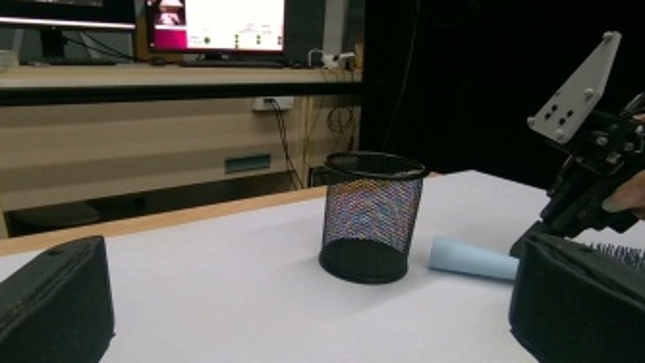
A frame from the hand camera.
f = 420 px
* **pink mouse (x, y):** not in this picture
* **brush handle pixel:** (474,255)
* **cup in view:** Y
